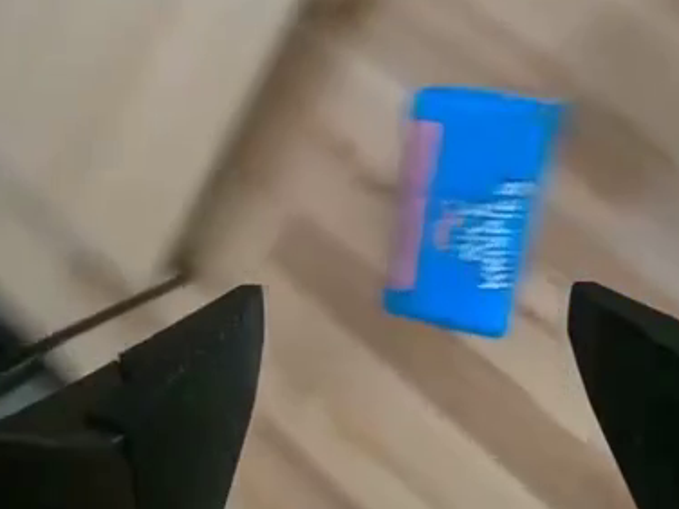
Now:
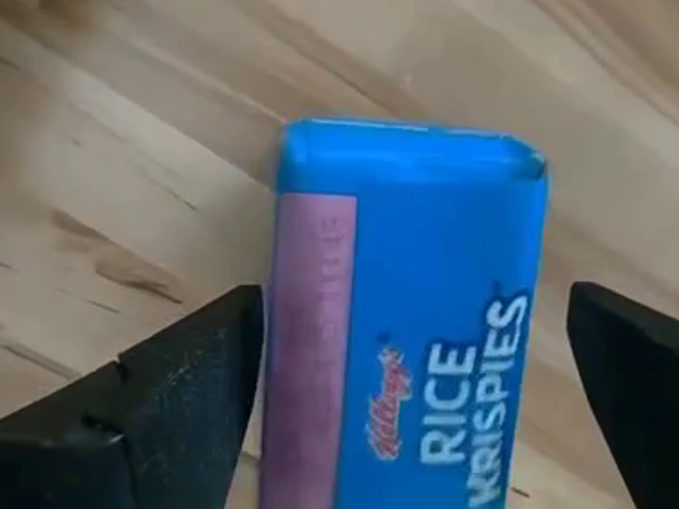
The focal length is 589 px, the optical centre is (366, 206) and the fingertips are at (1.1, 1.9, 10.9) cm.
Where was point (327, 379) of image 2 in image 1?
[417, 211]
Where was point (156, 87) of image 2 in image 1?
[400, 65]
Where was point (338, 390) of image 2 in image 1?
[421, 216]
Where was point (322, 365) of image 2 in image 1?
[415, 204]
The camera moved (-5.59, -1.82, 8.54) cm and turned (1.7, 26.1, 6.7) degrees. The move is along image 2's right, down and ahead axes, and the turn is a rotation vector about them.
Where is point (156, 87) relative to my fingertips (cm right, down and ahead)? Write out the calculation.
Match in image 1: (400, 65)
Lens distortion: small
Without the rotation = (400, 65) rotated by (-1.7, -26.1, -6.7) degrees = (102, 85)
Parallax in x = 102 − 156 = -54 px
Pixels from centre = 102 − 366 = -264 px
Depth = (focal length × move right − pixels from centre × move ahead) ÷ parallax = (589 × (-5.59) − (-264) × 8.54) ÷ (-54) = (-3292.51 − (-2254.56)) ÷ (-54) = -1037.95 ÷ (-54) = 19.2 cm
Right of the camera = (x − centre x) × depth ÷ focal length = (156 − 366) × 19.2 ÷ 589 = -6.8 cm
Down from the camera = (y − centre y) × depth ÷ focal length = (87 − 206) × 19.2 ÷ 589 = -3.9 cm
Offset = (right, down, depth) − fingertips = (-6.8, -3.9, 19.2) − (1.1, 1.9, 10.9) = (-7.9, -5.8, 8.3) cm
Would closing now pinch that exact spot? no
